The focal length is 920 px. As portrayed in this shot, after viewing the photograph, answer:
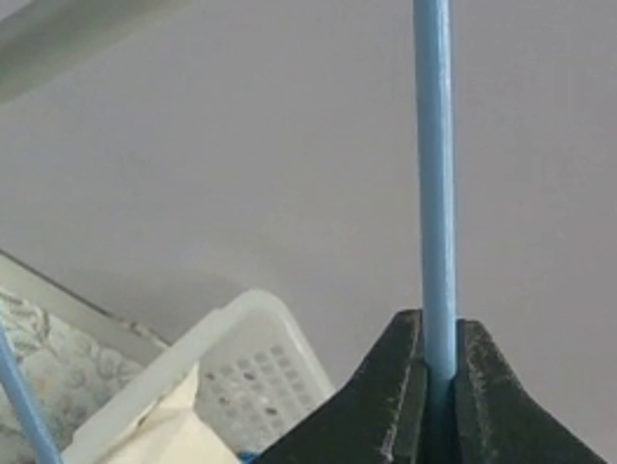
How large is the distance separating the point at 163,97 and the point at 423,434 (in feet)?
1.46

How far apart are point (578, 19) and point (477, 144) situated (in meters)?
0.10

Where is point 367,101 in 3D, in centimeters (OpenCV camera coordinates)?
(3.3, -7.2, 51.1)

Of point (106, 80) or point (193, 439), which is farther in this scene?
point (193, 439)

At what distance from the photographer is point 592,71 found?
1.564 ft

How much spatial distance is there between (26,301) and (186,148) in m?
0.16

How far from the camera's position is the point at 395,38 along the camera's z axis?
0.47 meters

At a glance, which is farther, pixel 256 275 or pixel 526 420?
pixel 256 275

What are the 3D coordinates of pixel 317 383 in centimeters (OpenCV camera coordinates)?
(0.8, 11.0, 67.6)

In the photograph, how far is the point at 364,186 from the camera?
0.57m

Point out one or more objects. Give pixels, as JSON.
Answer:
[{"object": "hanger", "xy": [432, 78]}]

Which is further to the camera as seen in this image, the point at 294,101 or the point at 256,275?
the point at 256,275

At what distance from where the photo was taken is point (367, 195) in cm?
57.8

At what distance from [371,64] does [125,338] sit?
1.017ft

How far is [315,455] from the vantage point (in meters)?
0.09

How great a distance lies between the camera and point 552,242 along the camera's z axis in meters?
0.60

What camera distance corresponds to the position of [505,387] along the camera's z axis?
0.353ft

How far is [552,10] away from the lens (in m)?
0.45
